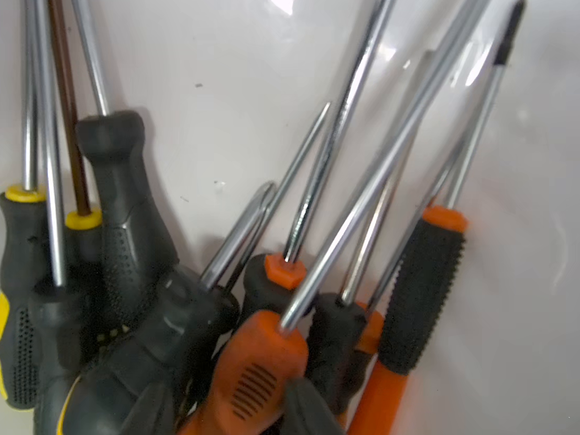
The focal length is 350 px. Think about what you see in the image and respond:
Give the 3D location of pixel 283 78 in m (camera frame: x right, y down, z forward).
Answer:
(-0.003, -0.038, 0.104)

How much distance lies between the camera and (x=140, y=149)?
10.3cm

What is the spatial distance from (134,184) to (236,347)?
0.178 ft

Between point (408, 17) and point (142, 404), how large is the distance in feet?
0.361

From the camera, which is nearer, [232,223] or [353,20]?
[353,20]

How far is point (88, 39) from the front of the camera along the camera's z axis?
9.5 centimetres

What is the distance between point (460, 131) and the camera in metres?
0.106

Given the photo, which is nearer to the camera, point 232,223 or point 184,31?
point 184,31

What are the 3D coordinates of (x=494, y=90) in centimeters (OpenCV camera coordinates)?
(5.1, -3.0, 10.0)

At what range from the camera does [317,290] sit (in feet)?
0.341

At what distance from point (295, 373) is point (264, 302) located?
0.063 ft

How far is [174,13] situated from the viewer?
0.313 feet

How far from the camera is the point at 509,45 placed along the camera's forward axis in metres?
0.096

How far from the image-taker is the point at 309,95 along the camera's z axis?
10.5 cm

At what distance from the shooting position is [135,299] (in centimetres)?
10.4

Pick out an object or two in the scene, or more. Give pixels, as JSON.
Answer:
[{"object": "screwdriver", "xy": [263, 350]}]
